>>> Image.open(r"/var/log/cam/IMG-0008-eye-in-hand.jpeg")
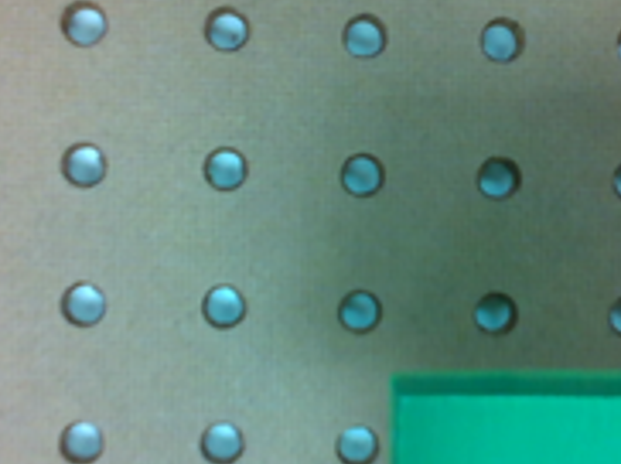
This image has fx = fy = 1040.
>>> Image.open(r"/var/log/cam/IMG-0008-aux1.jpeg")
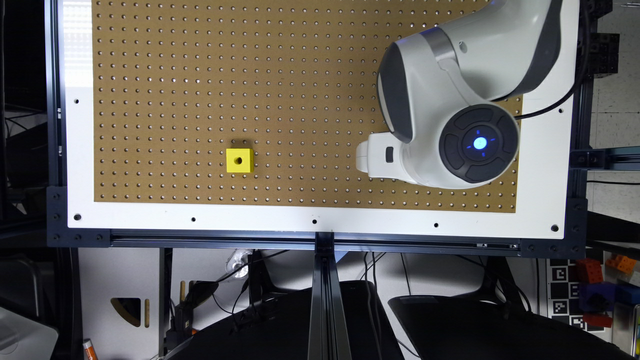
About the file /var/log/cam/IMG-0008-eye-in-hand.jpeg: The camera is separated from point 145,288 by 0.19 m.
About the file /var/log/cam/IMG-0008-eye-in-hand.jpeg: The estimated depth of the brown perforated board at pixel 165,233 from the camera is 0.19 m.
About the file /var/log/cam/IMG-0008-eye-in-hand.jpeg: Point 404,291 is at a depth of 0.19 m.
